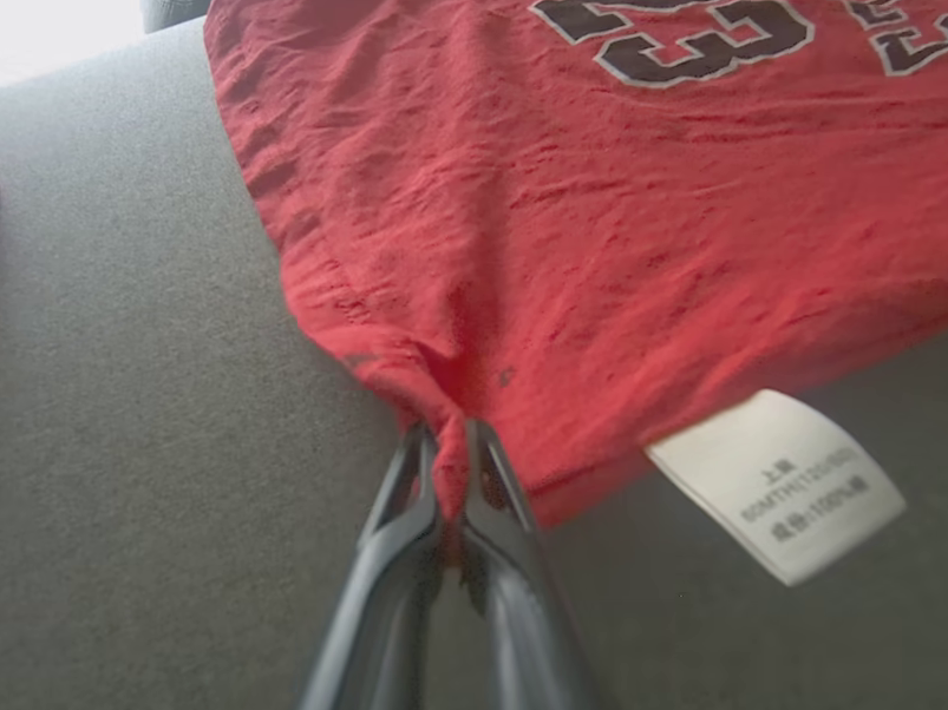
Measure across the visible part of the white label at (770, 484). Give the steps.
Actual span ≈ 2.6 cm
Edge pixels: (725, 530), (834, 422)
Apparent span = sqrt((834 - 725)^2 + (530 - 422)^2) = 153 px
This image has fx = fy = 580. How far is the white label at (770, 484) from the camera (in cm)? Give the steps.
Distance = focal length * actual span / apparent span = 580 * 2.6 / 153 = 9.9 cm
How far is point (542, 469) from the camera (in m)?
0.114
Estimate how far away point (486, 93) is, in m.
0.202
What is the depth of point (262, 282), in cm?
18.1
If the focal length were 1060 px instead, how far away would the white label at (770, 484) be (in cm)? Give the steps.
Distance = focal length * actual span / apparent span = 1060 * 2.6 / 153 = 18.0 cm
